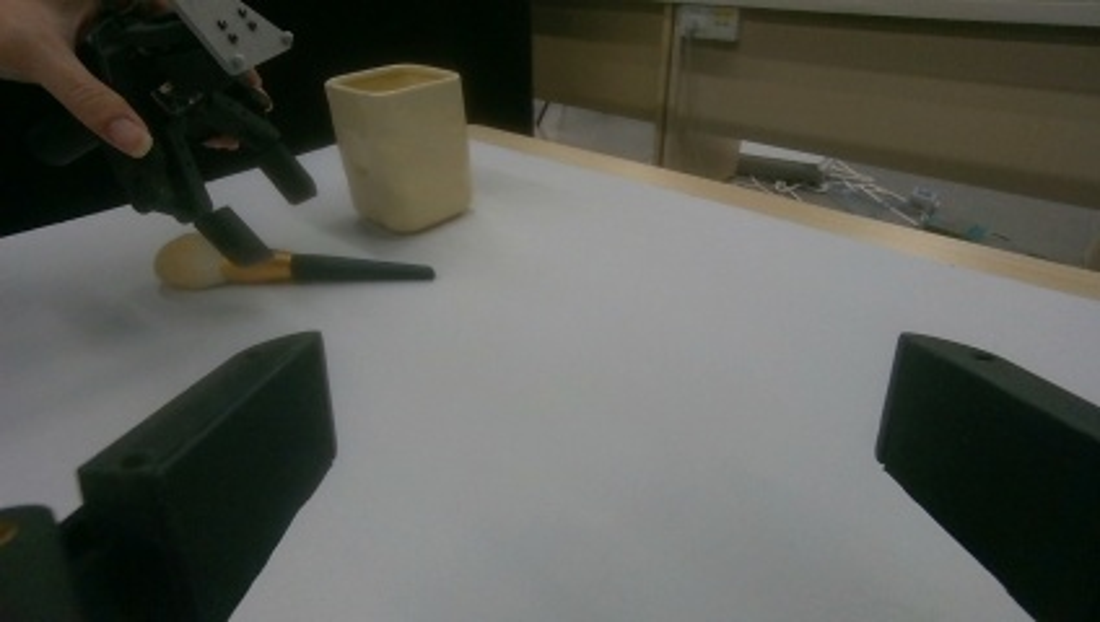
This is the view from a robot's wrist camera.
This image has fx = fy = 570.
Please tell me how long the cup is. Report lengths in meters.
My estimate is 0.134m.
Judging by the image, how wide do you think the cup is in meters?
Maybe 0.093m.
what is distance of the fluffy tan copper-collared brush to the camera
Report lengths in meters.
0.364m or so.
